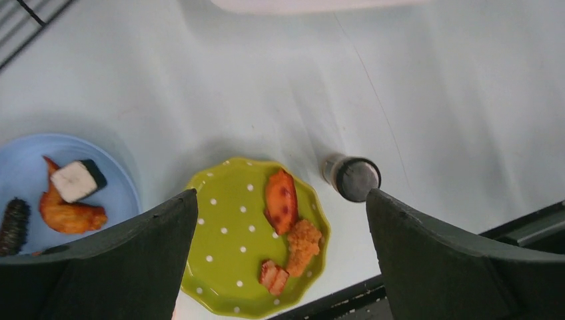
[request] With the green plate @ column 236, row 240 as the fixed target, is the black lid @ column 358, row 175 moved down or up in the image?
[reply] down
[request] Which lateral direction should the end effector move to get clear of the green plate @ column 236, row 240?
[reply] right
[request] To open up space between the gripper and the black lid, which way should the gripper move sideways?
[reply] left
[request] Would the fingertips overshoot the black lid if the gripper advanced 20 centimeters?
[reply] yep
